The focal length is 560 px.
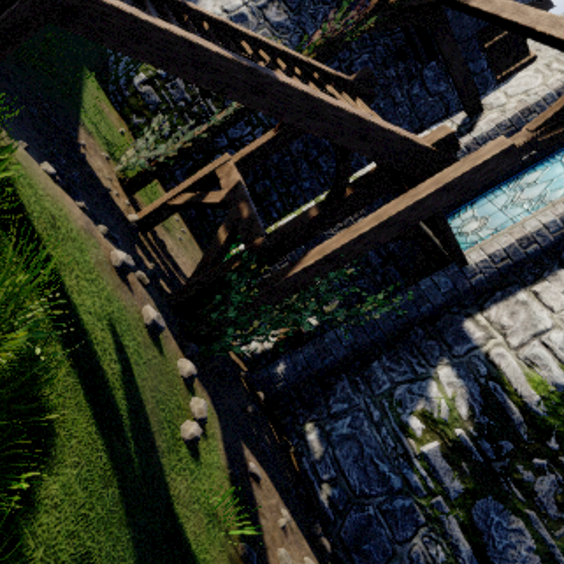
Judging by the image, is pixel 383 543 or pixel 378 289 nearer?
pixel 383 543

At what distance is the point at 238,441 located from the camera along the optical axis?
7865mm

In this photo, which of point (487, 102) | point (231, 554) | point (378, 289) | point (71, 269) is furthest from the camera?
point (487, 102)

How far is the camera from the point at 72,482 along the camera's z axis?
12.9 feet

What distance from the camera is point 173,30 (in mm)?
6636

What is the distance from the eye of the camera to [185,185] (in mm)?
11656

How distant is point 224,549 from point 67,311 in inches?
129

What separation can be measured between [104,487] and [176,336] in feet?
11.0

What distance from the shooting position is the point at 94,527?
402 centimetres

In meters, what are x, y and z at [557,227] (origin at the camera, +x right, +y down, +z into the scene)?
(4.46, -0.98, 10.46)

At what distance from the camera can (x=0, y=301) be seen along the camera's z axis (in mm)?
3799

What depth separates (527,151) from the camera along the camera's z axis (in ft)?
25.2

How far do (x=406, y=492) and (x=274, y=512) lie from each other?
294cm

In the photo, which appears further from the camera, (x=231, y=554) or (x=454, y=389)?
(x=454, y=389)

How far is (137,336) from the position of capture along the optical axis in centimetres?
586

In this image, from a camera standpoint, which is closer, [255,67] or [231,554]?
[231,554]

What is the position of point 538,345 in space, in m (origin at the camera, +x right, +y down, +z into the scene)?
(3.85, 0.91, 9.89)

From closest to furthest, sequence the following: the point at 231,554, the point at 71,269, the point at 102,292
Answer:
1. the point at 71,269
2. the point at 102,292
3. the point at 231,554

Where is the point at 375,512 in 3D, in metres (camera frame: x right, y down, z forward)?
(1.37, 3.65, 9.97)

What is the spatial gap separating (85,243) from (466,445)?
7.00m

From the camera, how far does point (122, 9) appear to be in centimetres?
629

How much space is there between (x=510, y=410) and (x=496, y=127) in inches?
237

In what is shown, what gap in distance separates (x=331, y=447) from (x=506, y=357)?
319 centimetres
